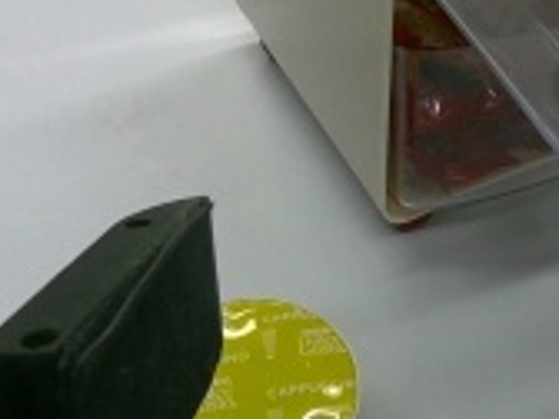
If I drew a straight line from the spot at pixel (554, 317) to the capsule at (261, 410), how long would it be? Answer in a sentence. The actual distance between the spot at pixel (554, 317) and the capsule at (261, 410) is close to 10.2 cm.
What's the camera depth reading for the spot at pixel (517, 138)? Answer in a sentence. The scene depth at the spot at pixel (517, 138) is 21.8 cm.
